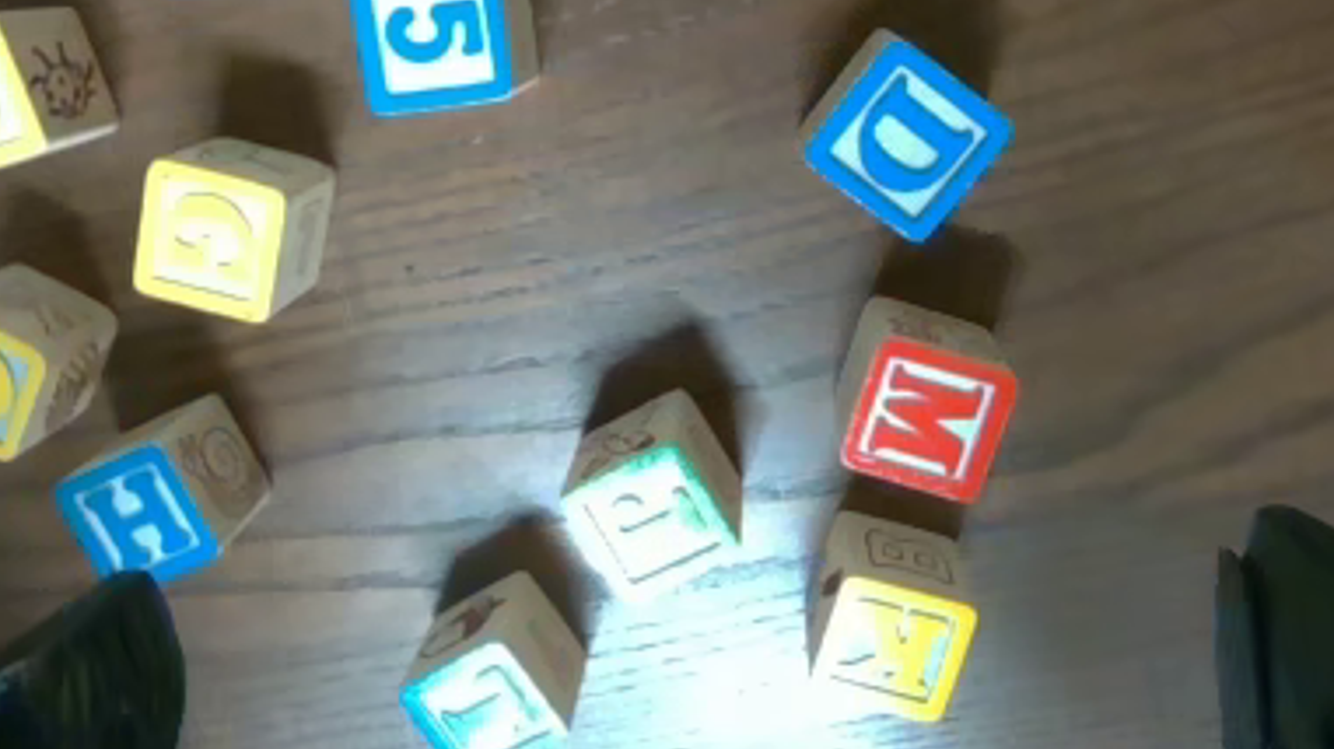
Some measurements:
Input: If I'm looking through this camera, how far away is the block located at (908, 134)? Roughly is fine.
Output: 22 cm
Input: I'm curious how wide the small pale wooden cube located at (652, 488) is. Roughly is fine.
Output: 4 cm
Input: How wide must the gripper open to fit around the block located at (908, 134)? Roughly is fine.
Output: 3 cm
Input: How far from the block located at (908, 134) is the small pale wooden cube located at (652, 488)? Roughly is fine.
Output: 9 cm
